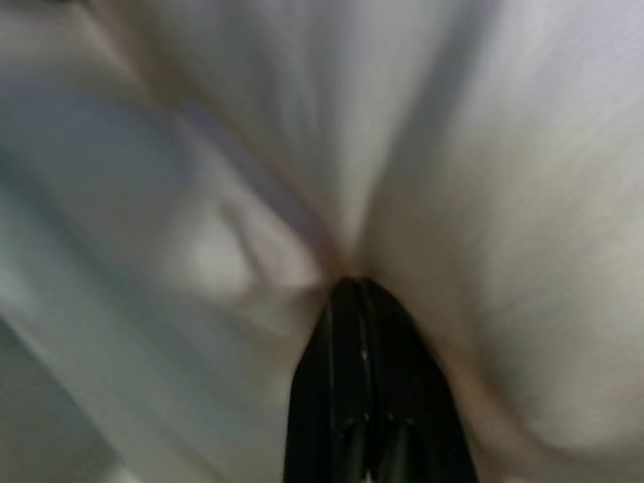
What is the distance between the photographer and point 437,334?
0.261 ft

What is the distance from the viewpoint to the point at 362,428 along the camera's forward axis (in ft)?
0.225

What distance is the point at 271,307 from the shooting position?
10.1 cm

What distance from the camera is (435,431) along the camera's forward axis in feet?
0.221

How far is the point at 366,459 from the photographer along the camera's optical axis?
0.070m

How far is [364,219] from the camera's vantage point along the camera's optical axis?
0.290ft

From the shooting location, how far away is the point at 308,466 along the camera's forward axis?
6.4 centimetres

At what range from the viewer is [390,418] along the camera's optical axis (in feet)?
0.223

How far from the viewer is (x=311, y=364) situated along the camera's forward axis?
0.252 ft

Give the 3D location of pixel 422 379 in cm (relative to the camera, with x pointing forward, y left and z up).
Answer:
(7.5, -1.8, -2.6)
